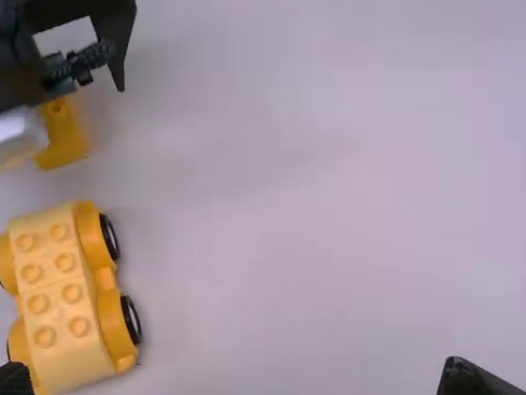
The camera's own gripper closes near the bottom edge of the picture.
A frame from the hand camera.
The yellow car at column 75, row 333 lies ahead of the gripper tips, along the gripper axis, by 8.0cm.
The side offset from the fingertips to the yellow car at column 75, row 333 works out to 7.1cm to the left.
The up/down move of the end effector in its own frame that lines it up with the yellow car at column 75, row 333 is 5.2cm down.
